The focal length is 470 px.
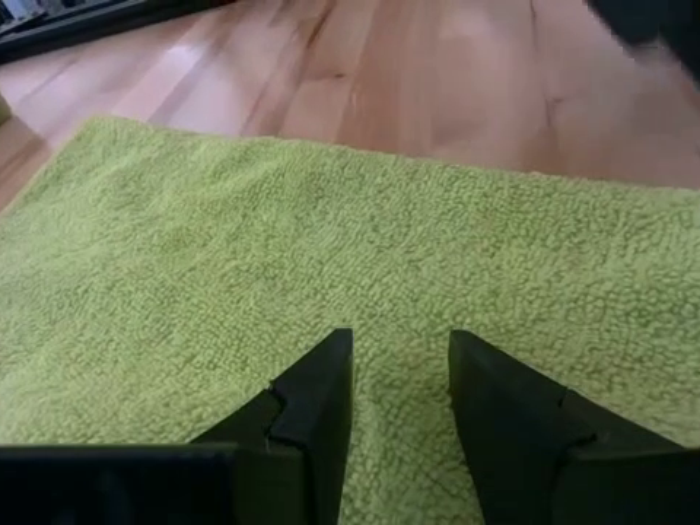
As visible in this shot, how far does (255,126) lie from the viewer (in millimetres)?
224

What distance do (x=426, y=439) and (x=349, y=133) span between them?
0.13 m

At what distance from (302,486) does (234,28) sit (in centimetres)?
36.6

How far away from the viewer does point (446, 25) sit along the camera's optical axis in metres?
0.25

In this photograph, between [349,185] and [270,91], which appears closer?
[349,185]

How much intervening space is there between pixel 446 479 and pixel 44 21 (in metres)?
0.59

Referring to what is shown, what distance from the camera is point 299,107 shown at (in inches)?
8.90

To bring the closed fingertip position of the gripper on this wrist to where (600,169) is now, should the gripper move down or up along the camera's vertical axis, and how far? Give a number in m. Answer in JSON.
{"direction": "up", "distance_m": 0.048}

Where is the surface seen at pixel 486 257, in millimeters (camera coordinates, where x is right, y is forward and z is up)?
(37, 129, 1)

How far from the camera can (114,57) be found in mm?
385

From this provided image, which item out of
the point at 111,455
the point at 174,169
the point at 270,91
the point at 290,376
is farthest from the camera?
the point at 270,91

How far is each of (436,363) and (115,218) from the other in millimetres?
153

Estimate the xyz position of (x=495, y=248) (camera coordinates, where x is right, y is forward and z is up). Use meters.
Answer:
(0.040, 0.130, 0.004)

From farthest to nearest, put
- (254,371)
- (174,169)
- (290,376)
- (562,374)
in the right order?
(174,169), (254,371), (562,374), (290,376)

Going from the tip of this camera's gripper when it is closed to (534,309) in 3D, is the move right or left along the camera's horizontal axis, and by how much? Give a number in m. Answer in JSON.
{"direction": "right", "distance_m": 0.033}

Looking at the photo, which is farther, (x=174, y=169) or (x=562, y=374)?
(x=174, y=169)

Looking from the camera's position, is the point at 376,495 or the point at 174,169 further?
the point at 174,169

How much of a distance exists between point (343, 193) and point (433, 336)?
68 mm

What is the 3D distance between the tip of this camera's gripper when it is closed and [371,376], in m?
0.01

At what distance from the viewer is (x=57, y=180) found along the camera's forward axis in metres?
0.24

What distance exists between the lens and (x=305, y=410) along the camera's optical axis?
0.07 metres

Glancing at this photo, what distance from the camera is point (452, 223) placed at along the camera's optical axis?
14.0cm

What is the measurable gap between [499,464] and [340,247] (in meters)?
0.09

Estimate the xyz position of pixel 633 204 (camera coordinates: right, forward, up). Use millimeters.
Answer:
(76, 125, 15)

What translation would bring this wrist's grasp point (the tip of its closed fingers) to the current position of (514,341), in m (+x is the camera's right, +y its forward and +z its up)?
(0.026, 0.001, 0.001)

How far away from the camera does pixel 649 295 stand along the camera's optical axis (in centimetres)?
10.7

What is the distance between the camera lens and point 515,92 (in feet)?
0.60
